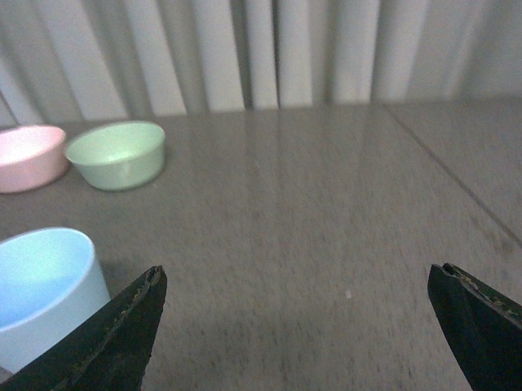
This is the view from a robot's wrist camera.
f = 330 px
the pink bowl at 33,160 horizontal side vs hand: left
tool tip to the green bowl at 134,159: 320 millimetres
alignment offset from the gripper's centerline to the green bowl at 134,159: 154 millimetres to the left, 77 millimetres down
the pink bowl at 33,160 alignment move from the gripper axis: 283 millimetres to the left, 84 millimetres down
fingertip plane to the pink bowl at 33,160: 281 millimetres
